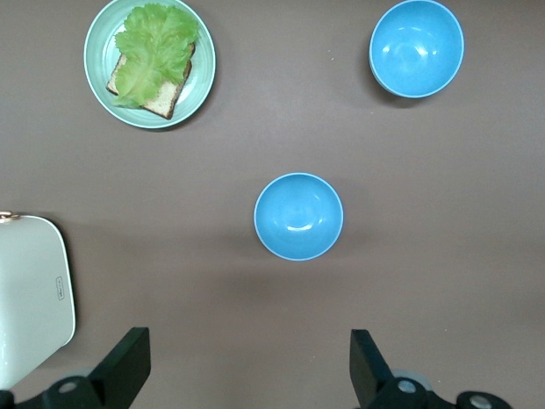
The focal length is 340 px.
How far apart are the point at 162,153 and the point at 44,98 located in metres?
0.21

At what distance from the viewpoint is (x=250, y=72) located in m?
0.54

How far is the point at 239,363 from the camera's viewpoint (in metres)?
0.60

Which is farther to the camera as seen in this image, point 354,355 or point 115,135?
point 115,135

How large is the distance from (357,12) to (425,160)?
0.834 feet

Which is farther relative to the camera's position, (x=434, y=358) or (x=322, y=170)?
(x=434, y=358)

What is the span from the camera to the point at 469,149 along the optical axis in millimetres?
548

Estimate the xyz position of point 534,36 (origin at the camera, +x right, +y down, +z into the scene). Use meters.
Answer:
(0.404, -0.260, 0.525)

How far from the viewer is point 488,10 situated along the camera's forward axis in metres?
0.52

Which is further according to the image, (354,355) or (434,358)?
(434,358)

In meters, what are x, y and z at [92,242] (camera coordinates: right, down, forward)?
(-0.305, 0.065, 0.574)

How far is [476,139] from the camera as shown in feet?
1.79

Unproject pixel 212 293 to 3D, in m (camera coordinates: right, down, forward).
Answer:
(-0.103, 0.153, 0.584)

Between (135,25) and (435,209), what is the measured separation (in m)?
0.55

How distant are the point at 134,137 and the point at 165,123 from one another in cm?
6.2

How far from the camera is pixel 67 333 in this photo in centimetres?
56.2

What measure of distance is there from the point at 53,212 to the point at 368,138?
536 mm

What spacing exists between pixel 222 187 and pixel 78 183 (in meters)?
0.24

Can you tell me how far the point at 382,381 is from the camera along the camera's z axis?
11.2 cm

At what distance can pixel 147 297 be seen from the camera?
0.59 m

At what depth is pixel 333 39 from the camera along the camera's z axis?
52.9cm
